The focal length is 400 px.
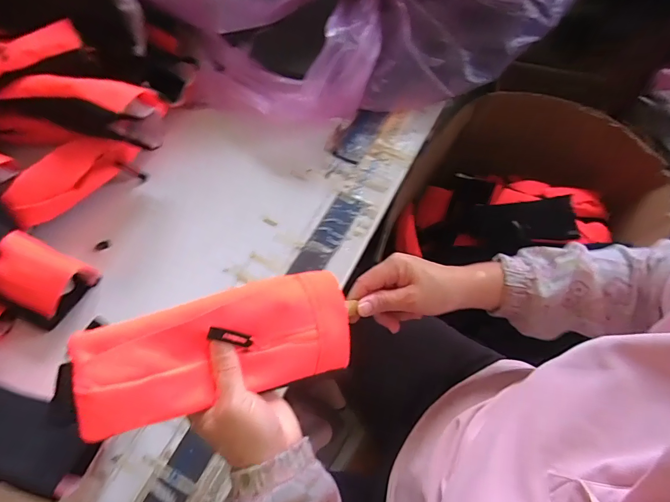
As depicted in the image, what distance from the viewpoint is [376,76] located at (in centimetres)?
56.8

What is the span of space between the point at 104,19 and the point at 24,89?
136 millimetres

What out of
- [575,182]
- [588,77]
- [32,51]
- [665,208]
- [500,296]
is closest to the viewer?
[500,296]

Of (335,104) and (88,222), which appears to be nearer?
(88,222)

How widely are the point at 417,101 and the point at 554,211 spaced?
18.71 inches

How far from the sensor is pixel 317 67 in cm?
54.0

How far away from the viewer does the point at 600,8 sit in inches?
46.87

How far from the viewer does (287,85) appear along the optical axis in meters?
0.578

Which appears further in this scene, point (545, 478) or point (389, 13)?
point (389, 13)

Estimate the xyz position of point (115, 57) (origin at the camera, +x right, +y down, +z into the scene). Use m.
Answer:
(-0.305, -0.269, 0.562)

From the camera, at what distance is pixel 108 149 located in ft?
1.754

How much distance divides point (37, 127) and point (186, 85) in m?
0.209

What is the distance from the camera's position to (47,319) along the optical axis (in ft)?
1.497

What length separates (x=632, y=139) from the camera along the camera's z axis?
3.025 feet

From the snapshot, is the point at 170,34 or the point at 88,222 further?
the point at 170,34

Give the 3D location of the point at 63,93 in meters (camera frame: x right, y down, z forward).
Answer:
(-0.313, -0.182, 0.465)

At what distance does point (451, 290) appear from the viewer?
1.285 feet

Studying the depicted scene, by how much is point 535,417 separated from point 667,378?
0.086 m

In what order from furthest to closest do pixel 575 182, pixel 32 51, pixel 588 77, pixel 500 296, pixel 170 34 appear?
1. pixel 588 77
2. pixel 575 182
3. pixel 170 34
4. pixel 32 51
5. pixel 500 296

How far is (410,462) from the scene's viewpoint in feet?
1.347

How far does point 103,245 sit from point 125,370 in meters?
0.303

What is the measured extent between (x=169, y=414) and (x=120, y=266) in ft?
1.009

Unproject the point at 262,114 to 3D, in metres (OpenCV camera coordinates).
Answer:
(-0.102, -0.192, 0.563)
